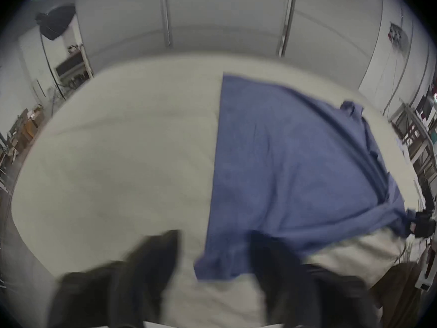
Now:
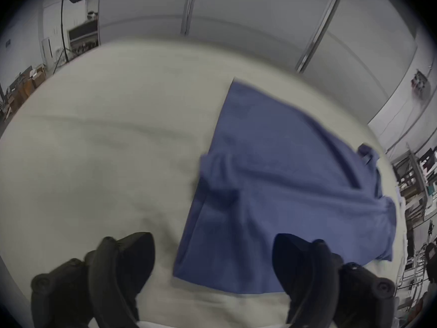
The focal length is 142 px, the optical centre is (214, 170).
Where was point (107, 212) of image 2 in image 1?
[166, 159]
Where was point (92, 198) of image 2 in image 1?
[152, 156]
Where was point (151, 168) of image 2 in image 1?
[189, 132]
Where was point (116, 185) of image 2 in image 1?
[169, 145]
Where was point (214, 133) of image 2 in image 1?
[221, 110]
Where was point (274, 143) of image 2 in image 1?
[262, 110]
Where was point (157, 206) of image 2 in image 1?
[199, 149]
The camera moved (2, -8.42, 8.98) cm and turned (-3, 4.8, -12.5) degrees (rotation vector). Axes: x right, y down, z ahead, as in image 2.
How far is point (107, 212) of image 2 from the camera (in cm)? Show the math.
In image 1: (166, 159)
Lens distortion: too large to triangulate
Estimated depth ≈ 10.8 cm
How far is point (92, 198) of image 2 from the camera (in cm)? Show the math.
In image 1: (152, 156)
Lens distortion: too large to triangulate
Estimated depth ≈ 10.9 cm
